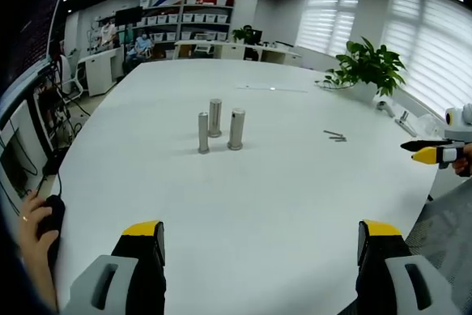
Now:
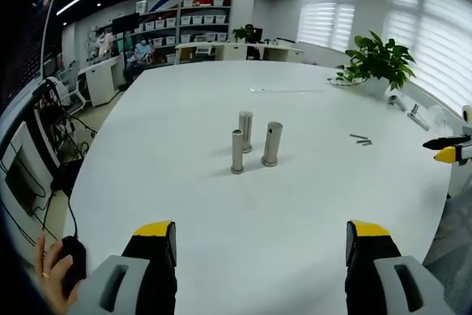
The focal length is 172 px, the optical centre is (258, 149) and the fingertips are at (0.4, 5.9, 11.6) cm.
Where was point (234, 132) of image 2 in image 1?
[199, 115]
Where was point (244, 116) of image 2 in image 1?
[214, 102]
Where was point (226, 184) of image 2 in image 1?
[190, 161]
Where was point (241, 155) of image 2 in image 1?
[207, 137]
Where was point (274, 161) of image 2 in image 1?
[238, 145]
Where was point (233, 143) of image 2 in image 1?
[199, 126]
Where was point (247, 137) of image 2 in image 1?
[216, 123]
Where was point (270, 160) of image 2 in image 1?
[234, 144]
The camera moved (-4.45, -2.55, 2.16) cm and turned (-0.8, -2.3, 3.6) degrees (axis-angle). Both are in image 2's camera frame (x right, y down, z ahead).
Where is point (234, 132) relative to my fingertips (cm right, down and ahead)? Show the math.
In image 1: (199, 115)
Lens distortion: too large to triangulate
Depth by eye: about 21.4 cm
Right of the camera = (x - centre x) * depth / focal length = (234 - 258) * 21.4 / 172 = -3.0 cm
Down from the camera = (y - centre y) * depth / focal length = (132 - 149) * 21.4 / 172 = -2.1 cm
Offset = (right, down, depth) - fingertips = (-3.0, -2.1, 21.4) - (0.4, 5.9, 11.6) = (-3.4, -8.0, 9.8) cm
Would closing now pinch that exact spot? no
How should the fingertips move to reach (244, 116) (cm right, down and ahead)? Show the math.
In image 1: (214, 102)
Lens distortion: too large to triangulate
Depth by eye: about 23.9 cm
Right of the camera = (x - centre x) * depth / focal length = (244 - 258) * 23.9 / 172 = -1.9 cm
Down from the camera = (y - centre y) * depth / focal length = (116 - 149) * 23.9 / 172 = -4.6 cm
Offset = (right, down, depth) - fingertips = (-1.9, -4.6, 23.9) - (0.4, 5.9, 11.6) = (-2.3, -10.5, 12.3) cm
Would closing now pinch that exact spot? no
